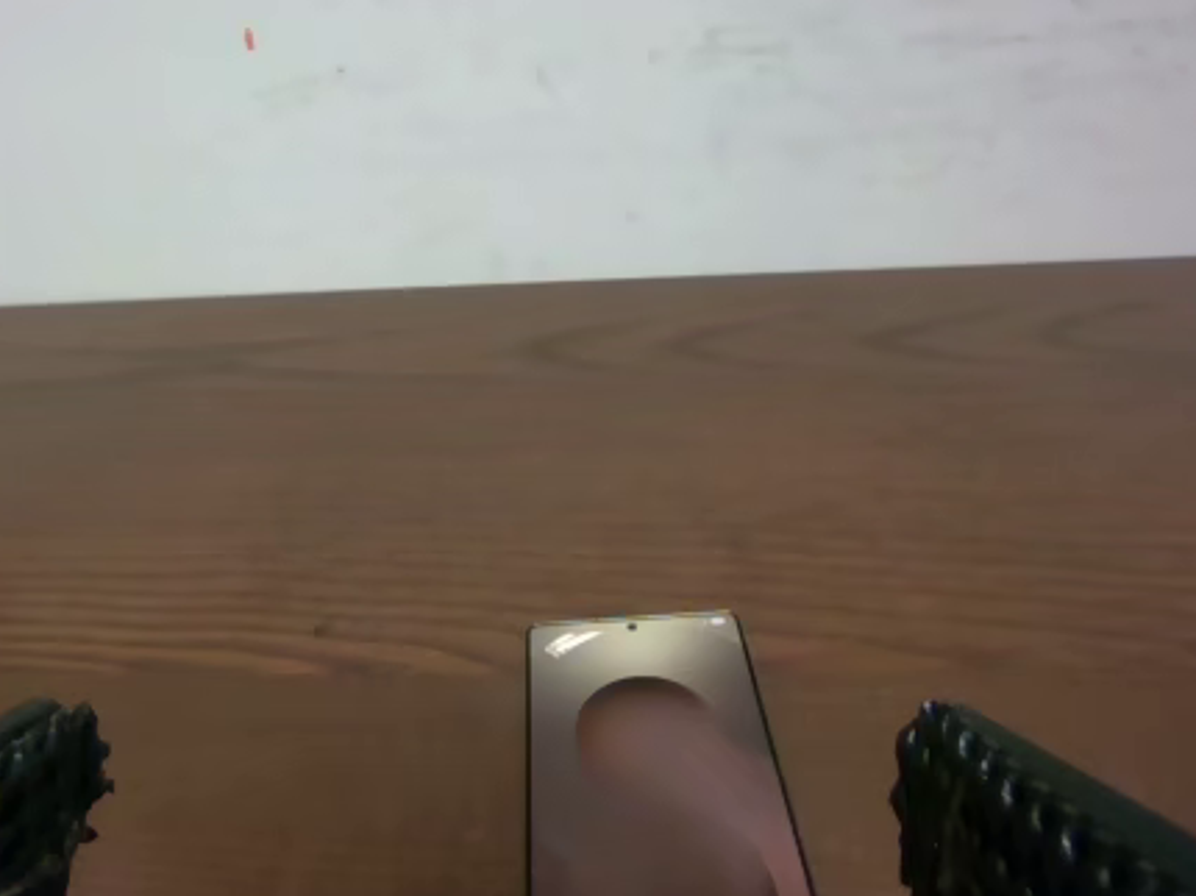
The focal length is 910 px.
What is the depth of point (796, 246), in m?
0.595
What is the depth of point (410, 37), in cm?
53.8
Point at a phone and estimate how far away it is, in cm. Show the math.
Position in the image: (663, 819)
Opposite edges: (530, 774), (778, 771)
Size in the image = √((778 − 530)² + (774 − 771)²) = 248 px
Real size ≈ 7.6 cm
Depth = focal length × real size / size in the image = 910 × 7.6 / 248 = 27.9 cm
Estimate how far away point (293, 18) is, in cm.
53.6
